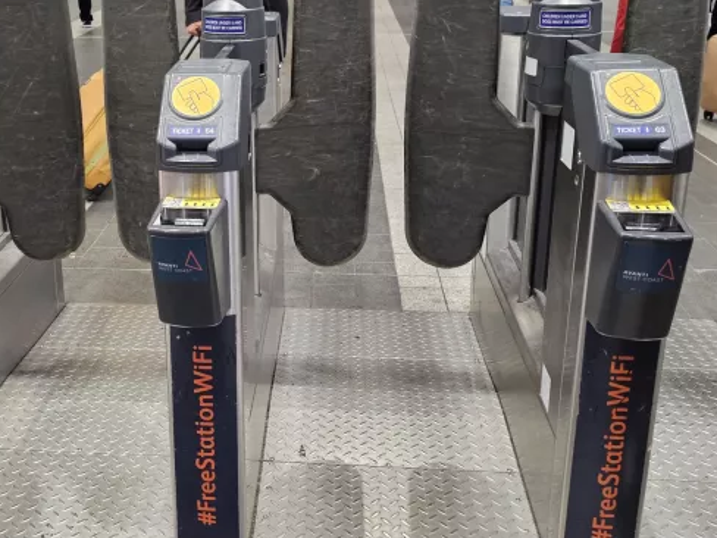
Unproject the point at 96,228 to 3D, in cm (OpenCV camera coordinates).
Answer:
(-125, -19, 416)

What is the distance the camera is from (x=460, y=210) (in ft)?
9.33

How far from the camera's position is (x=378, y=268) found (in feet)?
12.4

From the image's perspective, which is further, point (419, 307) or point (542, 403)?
point (419, 307)

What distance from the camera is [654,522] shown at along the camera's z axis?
2328 mm

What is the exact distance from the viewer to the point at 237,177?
71.8 inches

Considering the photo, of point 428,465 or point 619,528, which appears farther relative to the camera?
point 428,465

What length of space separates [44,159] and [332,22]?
1.01 meters

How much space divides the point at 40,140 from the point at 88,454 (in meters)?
1.00

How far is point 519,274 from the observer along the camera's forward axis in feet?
9.46

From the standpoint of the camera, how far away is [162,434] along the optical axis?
2.57 m

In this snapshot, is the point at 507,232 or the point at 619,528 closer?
the point at 619,528

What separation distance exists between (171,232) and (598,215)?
819 mm

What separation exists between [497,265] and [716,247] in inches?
59.0

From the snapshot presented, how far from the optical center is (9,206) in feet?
9.04

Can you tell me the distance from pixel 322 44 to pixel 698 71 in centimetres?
108

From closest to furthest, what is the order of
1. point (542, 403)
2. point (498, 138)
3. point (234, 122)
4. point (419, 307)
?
point (234, 122)
point (542, 403)
point (498, 138)
point (419, 307)

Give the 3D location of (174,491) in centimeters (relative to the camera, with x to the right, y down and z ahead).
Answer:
(-43, 52, 209)

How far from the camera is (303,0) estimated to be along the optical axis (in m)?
2.66

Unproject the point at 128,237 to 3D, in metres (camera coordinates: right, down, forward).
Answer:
(-0.82, -0.11, 3.13)

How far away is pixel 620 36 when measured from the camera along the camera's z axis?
294 cm

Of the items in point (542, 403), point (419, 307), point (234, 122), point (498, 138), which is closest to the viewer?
point (234, 122)

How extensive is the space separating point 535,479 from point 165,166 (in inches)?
48.8
